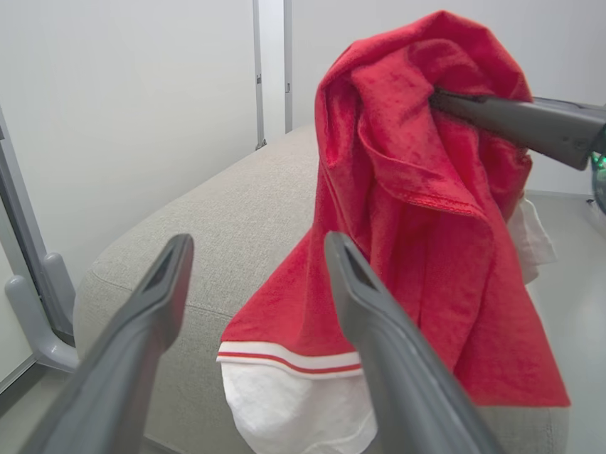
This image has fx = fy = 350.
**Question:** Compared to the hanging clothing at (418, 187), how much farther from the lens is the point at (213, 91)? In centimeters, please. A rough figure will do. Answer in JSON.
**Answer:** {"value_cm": 97}

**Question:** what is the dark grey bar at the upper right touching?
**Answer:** the bunched-up red cloth

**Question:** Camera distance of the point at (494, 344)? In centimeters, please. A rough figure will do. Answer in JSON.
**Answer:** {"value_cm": 19}

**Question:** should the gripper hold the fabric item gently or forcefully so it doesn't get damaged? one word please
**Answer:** gently

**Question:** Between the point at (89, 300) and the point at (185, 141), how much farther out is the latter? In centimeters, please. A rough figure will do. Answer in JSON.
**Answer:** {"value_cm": 62}

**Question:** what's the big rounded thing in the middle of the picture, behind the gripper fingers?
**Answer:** it's a padded seat or cushion covered in grey-beige fabric.

